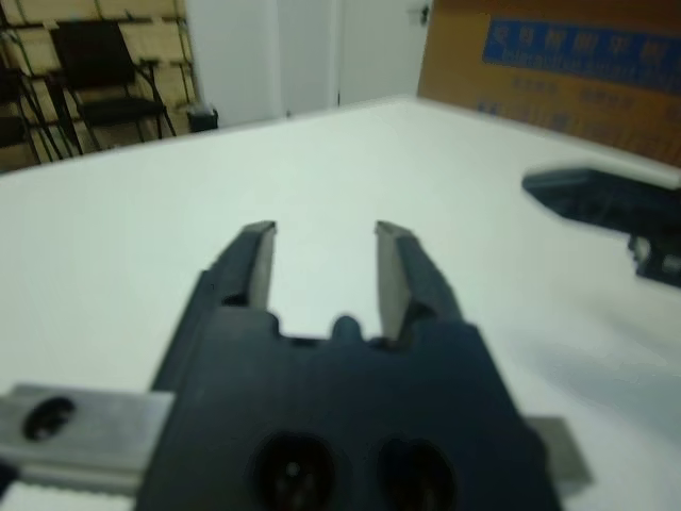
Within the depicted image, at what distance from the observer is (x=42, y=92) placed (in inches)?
72.10

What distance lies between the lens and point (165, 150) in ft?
1.633

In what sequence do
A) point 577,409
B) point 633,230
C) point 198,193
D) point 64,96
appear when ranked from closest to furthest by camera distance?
point 633,230 → point 577,409 → point 198,193 → point 64,96

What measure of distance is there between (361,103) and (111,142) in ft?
5.752

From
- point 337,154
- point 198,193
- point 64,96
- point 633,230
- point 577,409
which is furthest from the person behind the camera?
point 64,96

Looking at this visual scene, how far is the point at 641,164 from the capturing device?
0.515 meters

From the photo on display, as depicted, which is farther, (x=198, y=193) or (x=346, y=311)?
(x=198, y=193)

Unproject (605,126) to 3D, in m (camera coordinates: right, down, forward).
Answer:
(0.912, -0.421, 0.987)

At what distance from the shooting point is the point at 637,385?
0.197 m

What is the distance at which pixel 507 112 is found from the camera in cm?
123.5

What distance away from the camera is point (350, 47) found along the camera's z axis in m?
2.249

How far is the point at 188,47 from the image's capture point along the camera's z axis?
2144 millimetres

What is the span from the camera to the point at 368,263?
290 mm

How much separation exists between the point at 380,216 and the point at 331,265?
0.106 meters

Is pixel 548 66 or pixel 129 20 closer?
pixel 548 66

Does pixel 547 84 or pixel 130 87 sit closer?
pixel 547 84

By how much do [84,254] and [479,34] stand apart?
1532 millimetres

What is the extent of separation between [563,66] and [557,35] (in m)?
0.101

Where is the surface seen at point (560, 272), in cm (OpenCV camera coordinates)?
(21.8, 1.4, 28.6)

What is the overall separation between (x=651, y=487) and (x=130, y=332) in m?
0.322

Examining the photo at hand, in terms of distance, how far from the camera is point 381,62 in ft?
6.774

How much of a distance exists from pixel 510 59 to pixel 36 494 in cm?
156.9

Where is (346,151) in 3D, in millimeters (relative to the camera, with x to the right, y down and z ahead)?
(40, -173, 515)
